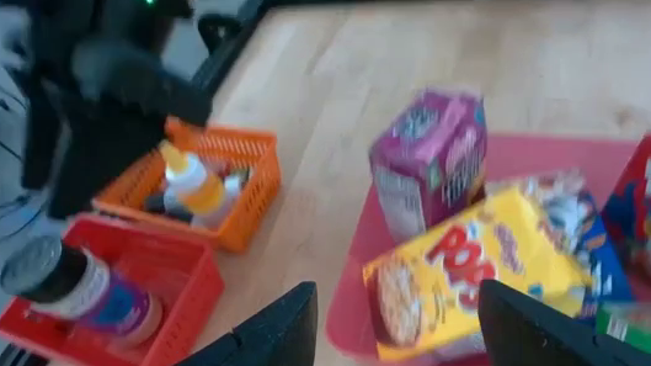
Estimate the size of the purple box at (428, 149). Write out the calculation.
Actual size ≈ 9.3 cm
Endpoints: (428, 89), (428, 229)
Size in the image = 229 − 89 = 140 px
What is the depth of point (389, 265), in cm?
27.6
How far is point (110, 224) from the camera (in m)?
0.35
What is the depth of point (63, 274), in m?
0.26
